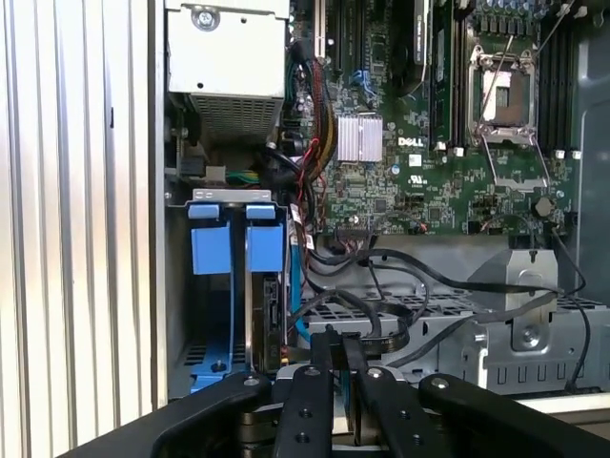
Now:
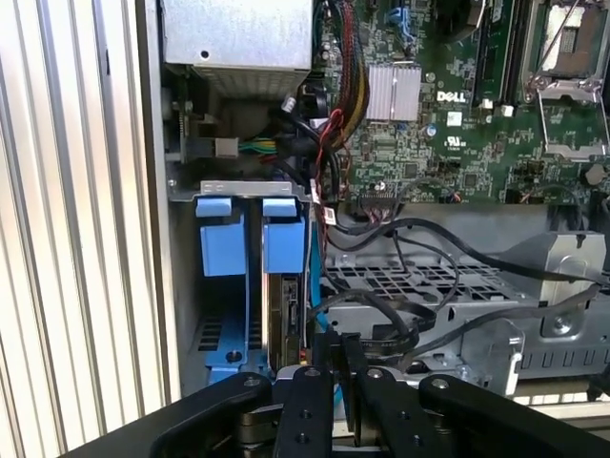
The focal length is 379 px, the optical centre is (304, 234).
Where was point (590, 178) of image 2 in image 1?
[540, 210]
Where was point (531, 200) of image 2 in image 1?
[491, 231]
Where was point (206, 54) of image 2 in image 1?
[201, 86]
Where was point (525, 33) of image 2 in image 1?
[466, 91]
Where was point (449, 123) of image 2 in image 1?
[411, 164]
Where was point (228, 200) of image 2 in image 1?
[216, 206]
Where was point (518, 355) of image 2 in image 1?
[485, 350]
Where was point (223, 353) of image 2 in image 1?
[208, 365]
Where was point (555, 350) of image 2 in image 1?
[527, 364]
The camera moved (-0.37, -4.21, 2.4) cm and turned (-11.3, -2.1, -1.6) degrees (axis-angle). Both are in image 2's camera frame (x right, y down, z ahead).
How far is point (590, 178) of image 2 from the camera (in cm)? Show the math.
Same point in image 1: (540, 210)
Lens distortion: small
Without the rotation = (540, 210) rotated by (11.3, 2.1, 1.6) degrees = (569, 139)
Shift in y = 139 - 178 = -39 px
Pixels from centre = 139 - 234 = -95 px
Depth = (focal length × move down - pixels from centre × move ahead) / shift = (379 × (-4.21) - (-95) × 2.4) / (-39) = (-1595.59 - (-228)) / (-39) = -1367.59 / (-39) = 35.1 cm
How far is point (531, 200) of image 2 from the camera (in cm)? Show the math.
Same point in image 1: (491, 231)
Lens distortion: small
Without the rotation = (491, 231) rotated by (11.3, 2.1, 1.6) degrees = (514, 160)
Shift in y = 160 - 200 = -40 px
Pixels from centre = 160 - 234 = -74 px
Depth = (focal length × move down - pixels from centre × move ahead) / shift = (379 × (-4.21) - (-74) × 2.4) / (-40) = (-1595.59 - (-177.6)) / (-40) = -1417.99 / (-40) = 35.4 cm
